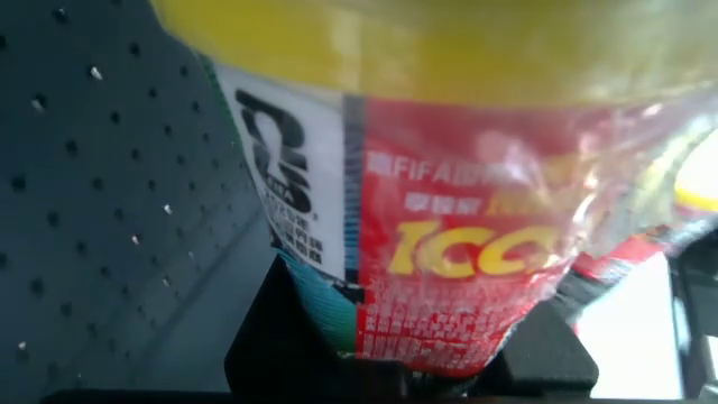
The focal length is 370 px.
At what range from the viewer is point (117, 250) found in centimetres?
19.5

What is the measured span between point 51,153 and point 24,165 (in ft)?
0.033

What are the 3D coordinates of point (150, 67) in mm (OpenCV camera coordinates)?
(-101, -66, 183)

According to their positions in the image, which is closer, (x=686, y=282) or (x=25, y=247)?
(x=25, y=247)

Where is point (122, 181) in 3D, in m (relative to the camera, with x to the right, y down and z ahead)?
(-0.117, -0.011, 0.186)

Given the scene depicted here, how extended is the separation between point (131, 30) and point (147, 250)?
0.119 metres

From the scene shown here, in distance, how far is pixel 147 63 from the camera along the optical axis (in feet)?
0.591

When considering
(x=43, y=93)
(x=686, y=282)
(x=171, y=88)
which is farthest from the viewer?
(x=686, y=282)

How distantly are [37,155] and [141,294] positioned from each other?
109 millimetres

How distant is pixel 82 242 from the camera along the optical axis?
0.573 ft

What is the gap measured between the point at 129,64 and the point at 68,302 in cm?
11.6

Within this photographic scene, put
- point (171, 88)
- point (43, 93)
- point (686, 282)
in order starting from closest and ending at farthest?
1. point (43, 93)
2. point (171, 88)
3. point (686, 282)

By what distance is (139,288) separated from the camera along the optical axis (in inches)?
8.69

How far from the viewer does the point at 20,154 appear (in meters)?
0.139

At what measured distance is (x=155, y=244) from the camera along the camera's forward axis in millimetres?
222

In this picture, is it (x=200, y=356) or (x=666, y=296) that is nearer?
(x=200, y=356)

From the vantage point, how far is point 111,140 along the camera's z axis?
17.2 cm

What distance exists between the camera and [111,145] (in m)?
0.173

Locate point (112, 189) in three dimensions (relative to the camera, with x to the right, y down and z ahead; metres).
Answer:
(-0.119, -0.007, 0.181)

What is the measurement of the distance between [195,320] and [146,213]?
0.108m

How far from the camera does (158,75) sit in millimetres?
189

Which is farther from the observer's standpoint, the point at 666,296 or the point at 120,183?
the point at 666,296

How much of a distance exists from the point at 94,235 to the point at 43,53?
83 mm
